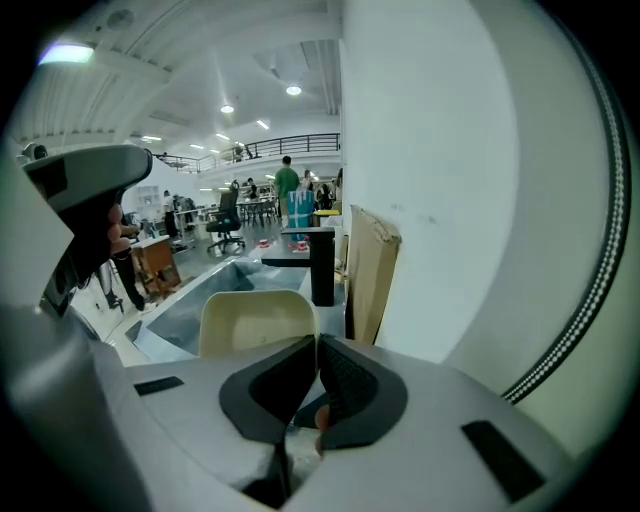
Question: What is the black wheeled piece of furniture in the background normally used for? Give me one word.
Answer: Sitting

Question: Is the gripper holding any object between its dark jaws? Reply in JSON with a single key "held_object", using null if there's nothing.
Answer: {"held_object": null}

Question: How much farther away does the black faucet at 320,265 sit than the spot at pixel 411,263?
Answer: about 8 in

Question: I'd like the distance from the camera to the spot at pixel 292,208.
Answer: about 102 in

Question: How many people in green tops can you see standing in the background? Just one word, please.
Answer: One

